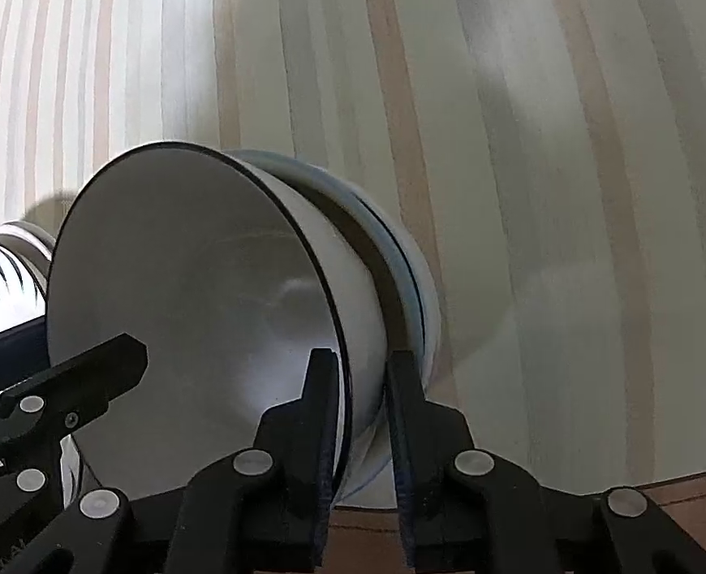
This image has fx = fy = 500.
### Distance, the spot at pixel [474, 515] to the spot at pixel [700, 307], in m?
Roughly 0.149 metres

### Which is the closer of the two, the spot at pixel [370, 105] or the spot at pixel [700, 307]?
The spot at pixel [700, 307]

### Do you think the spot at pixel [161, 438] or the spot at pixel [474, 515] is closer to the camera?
The spot at pixel [474, 515]

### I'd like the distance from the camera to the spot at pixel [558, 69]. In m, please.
Roughly 0.176 metres

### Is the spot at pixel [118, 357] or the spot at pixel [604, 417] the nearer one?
The spot at pixel [118, 357]

